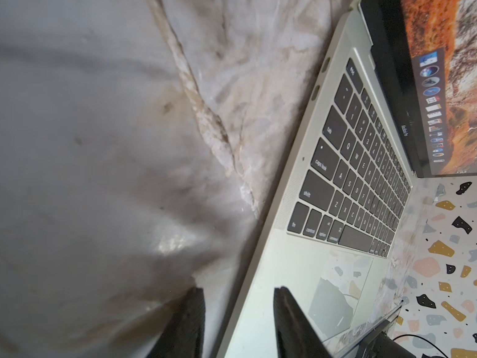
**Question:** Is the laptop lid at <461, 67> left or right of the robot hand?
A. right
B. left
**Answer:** A. right

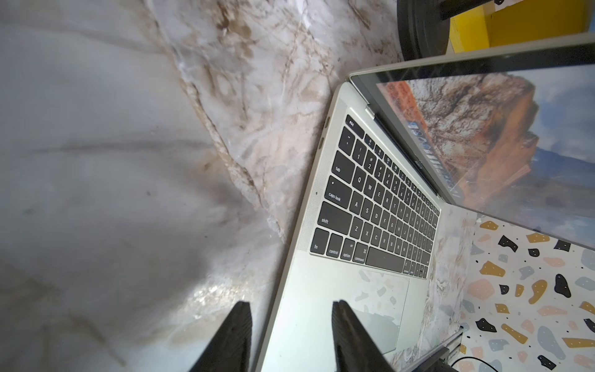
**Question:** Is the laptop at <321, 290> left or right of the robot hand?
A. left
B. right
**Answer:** B. right

